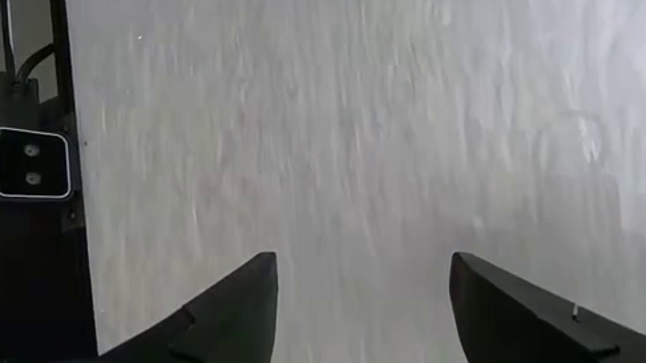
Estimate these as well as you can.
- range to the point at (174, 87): 25.7 centimetres
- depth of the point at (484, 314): 8.7 centimetres
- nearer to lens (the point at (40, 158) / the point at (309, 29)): the point at (309, 29)
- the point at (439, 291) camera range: 17.5 centimetres
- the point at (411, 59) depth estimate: 18.8 centimetres
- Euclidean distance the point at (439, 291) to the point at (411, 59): 9.9 centimetres
